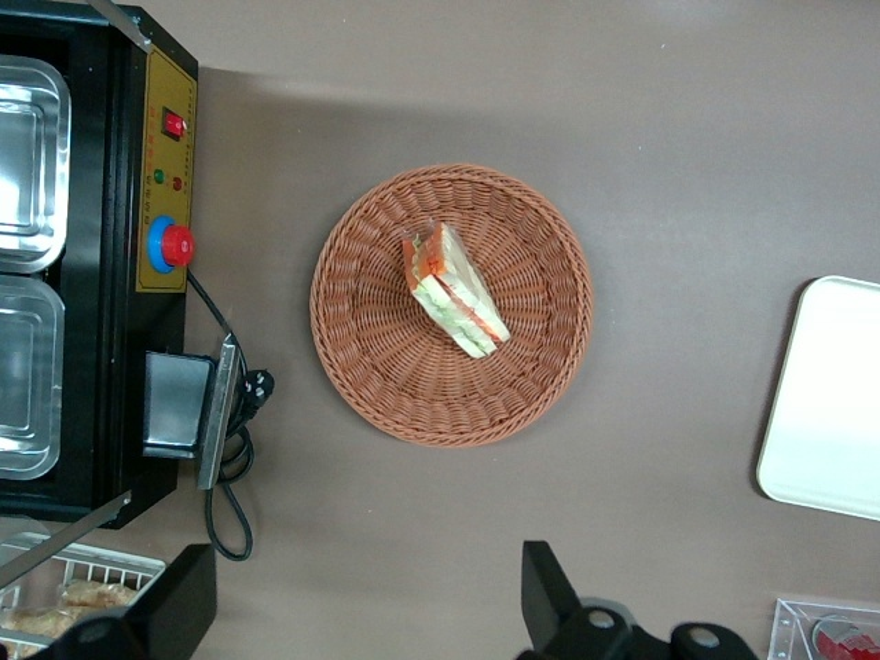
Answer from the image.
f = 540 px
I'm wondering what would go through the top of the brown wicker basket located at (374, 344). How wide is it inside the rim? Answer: 273 mm
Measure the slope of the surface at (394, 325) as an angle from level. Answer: 1°
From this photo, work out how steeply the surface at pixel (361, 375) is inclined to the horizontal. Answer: 49°
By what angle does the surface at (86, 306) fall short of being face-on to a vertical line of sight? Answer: 0°
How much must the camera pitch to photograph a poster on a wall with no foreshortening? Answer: 87°
